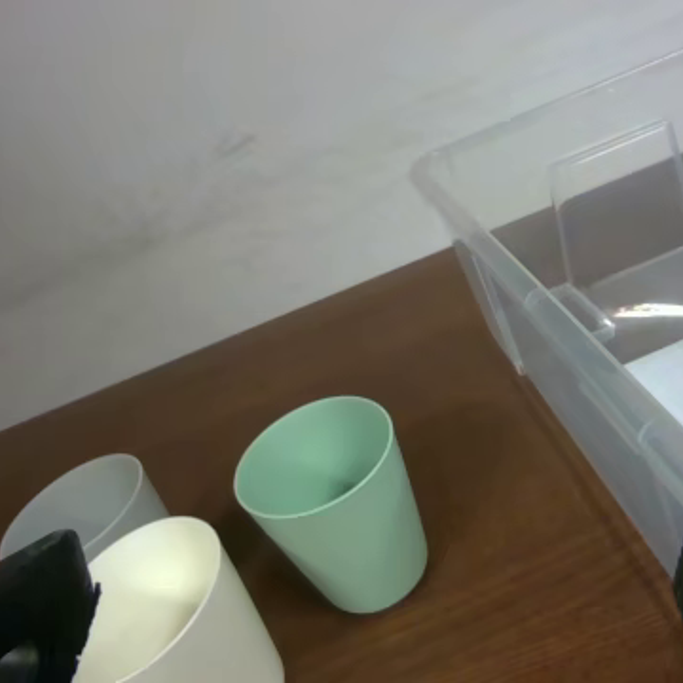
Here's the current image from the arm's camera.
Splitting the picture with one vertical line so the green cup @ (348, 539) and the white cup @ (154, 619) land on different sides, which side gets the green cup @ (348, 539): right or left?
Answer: right
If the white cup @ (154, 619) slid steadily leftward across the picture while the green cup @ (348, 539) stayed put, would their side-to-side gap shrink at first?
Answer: no
